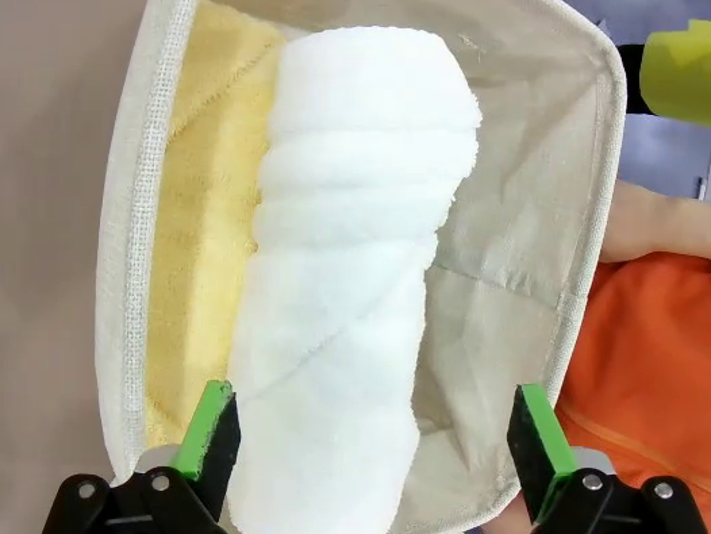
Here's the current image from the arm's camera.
From the lens, the white towel roll at [345, 345] is about 17.6 cm away.
From the viewpoint of this photo, the surface at [298, 331] is 17.6 cm away.
The distance from the camera to the surface at [46, 471] is 25.4 cm.
Of the surface at [120, 364] and the surface at [25, 461], the one sitting further away is the surface at [25, 461].
From the viewpoint, the surface at [681, 84] is farther than the surface at [376, 385] by approximately 96.7 cm.
The surface at [38, 261] is at a depth of 23.4 cm.
